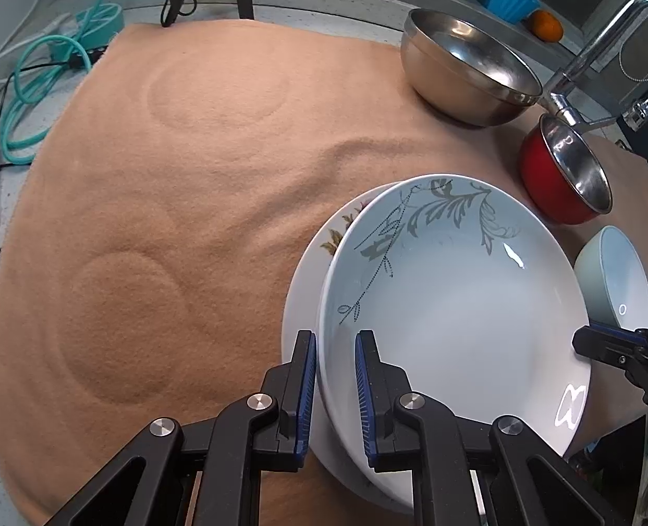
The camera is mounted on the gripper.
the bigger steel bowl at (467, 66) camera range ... 0.186 m
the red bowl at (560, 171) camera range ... 0.193 m
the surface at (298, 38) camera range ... 0.265 m
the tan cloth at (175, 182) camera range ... 0.182 m
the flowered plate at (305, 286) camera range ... 0.147 m
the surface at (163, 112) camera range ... 0.199 m
